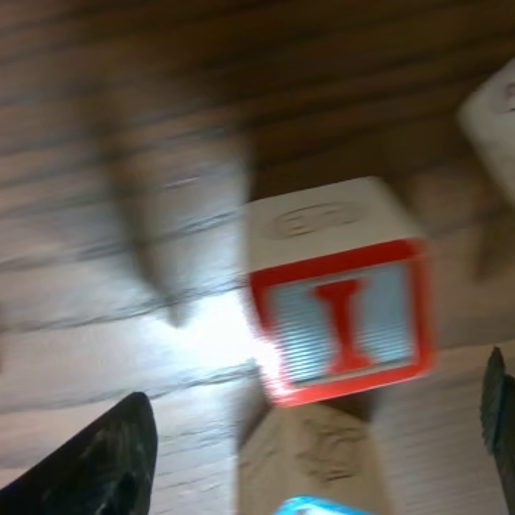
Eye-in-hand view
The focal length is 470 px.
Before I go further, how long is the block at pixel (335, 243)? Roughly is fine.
4 cm.

